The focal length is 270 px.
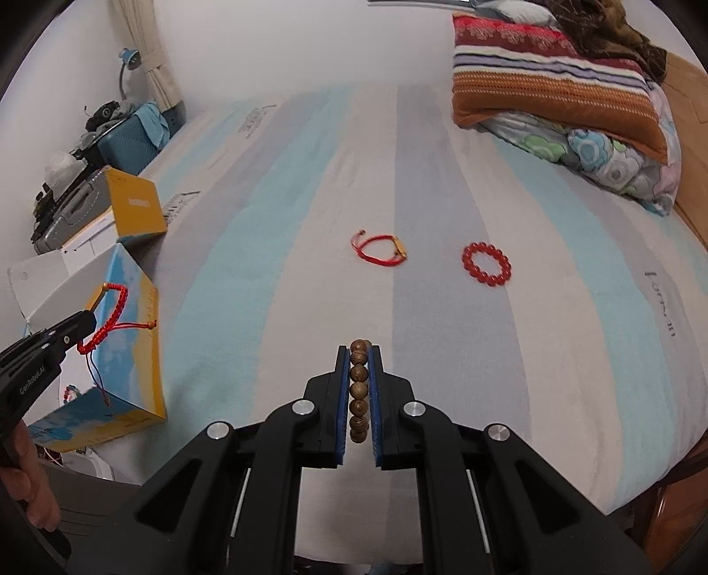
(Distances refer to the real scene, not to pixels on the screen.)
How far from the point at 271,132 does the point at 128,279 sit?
0.672 m

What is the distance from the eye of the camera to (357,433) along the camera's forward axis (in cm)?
11.4

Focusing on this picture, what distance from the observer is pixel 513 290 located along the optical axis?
0.313 metres

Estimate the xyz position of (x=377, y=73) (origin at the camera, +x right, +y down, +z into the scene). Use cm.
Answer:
(6.5, -86.9, 84.7)

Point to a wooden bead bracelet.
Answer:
(359, 394)

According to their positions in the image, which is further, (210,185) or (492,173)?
(210,185)

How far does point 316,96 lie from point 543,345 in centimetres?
109.6

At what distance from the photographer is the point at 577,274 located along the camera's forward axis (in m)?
0.315

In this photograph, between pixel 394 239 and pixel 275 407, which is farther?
pixel 394 239

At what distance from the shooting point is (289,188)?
503 millimetres

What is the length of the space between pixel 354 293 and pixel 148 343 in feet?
0.954

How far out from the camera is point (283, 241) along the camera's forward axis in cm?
40.0

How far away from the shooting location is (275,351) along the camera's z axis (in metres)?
0.287

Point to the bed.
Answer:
(443, 177)

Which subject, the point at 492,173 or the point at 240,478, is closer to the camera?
the point at 240,478

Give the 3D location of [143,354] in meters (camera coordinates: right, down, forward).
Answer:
(-0.278, 0.085, 0.255)

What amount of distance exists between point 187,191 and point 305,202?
0.386m

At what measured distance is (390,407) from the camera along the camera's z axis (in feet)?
0.273

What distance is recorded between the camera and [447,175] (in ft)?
1.634
